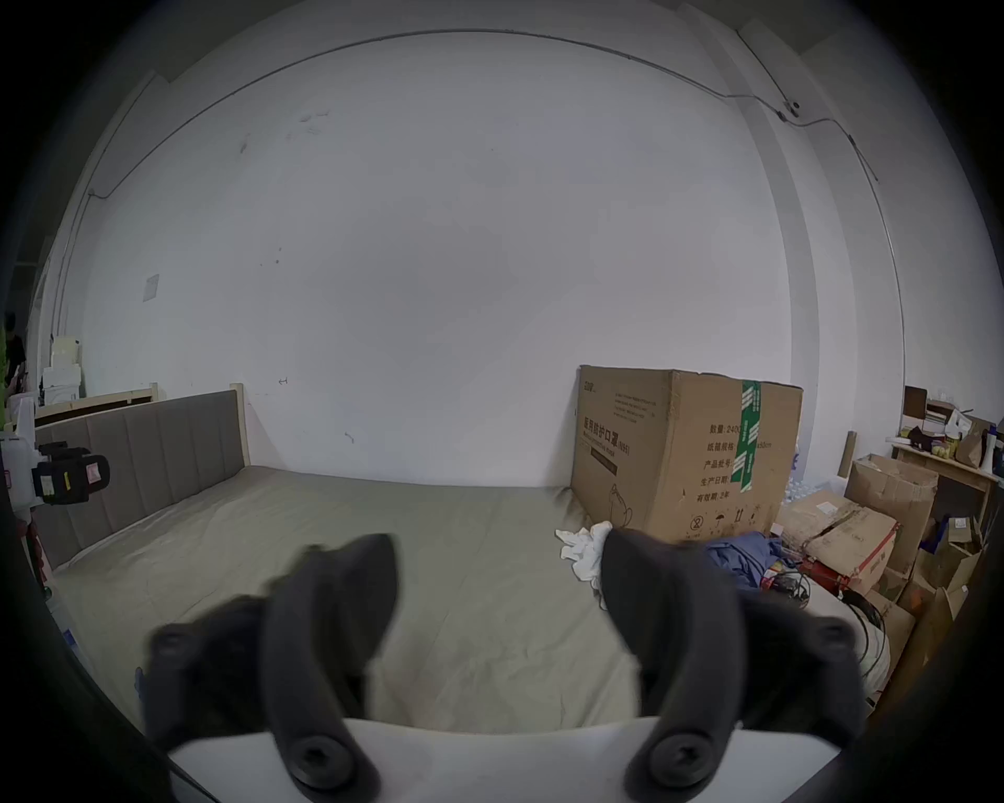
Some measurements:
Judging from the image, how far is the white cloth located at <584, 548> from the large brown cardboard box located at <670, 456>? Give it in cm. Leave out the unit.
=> 33.1
